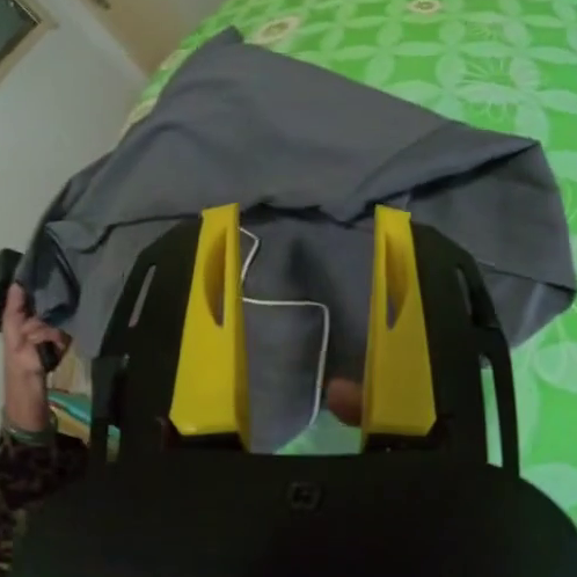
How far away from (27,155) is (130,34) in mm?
1102

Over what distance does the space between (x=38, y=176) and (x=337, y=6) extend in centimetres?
191.7

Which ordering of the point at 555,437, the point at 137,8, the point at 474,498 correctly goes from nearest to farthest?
the point at 474,498 < the point at 555,437 < the point at 137,8

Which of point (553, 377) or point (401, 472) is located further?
point (553, 377)

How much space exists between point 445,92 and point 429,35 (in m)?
0.12

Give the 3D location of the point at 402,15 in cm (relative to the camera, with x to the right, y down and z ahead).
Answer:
(15.9, -38.5, 33.9)

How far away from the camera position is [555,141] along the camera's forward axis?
0.21 metres

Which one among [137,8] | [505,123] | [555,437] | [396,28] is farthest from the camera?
[137,8]

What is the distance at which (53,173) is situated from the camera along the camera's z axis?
1.59 metres

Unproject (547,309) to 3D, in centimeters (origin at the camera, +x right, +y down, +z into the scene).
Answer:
(17.7, 1.9, 18.0)

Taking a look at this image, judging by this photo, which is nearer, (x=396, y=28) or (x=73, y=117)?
(x=396, y=28)

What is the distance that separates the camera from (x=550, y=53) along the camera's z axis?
9.11 inches

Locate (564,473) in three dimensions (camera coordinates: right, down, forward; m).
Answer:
(0.184, 0.134, 0.152)

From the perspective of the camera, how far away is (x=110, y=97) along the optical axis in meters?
1.84

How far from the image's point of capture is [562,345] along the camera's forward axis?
0.584 feet

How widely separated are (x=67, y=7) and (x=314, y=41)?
2.35 m

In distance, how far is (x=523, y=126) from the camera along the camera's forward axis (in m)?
0.23

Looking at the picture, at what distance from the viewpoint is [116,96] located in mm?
1874

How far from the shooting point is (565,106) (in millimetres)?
214

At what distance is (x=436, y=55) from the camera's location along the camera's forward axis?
294mm

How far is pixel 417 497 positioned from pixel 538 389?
203mm

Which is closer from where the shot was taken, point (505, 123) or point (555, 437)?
point (555, 437)

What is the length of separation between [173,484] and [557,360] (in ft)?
0.80
